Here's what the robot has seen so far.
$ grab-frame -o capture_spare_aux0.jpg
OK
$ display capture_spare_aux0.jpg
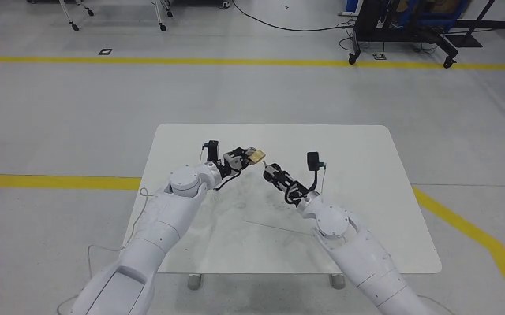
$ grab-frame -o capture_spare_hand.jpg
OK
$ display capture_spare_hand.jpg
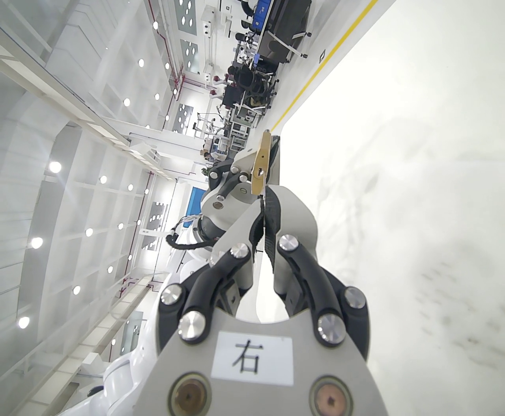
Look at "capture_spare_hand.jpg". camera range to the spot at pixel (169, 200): 5.81 m
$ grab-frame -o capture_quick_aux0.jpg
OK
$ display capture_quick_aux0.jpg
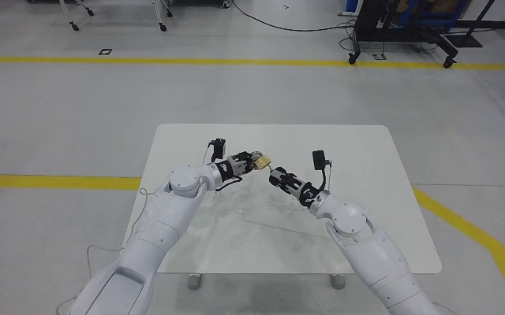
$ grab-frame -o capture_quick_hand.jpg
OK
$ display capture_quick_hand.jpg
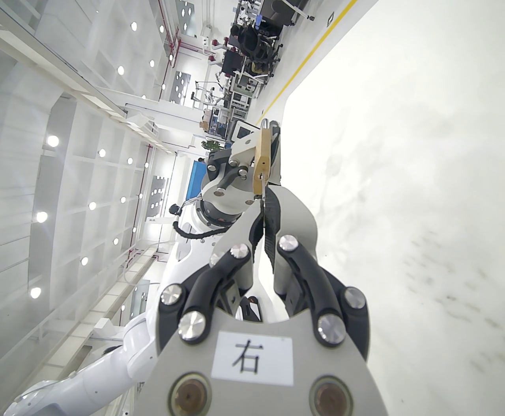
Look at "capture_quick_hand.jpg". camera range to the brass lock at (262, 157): 0.14 m
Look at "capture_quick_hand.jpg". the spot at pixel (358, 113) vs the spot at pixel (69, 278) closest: the spot at pixel (358, 113)
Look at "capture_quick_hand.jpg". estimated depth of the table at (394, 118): 0.21 m
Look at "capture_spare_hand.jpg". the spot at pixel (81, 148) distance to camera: 3.48 m
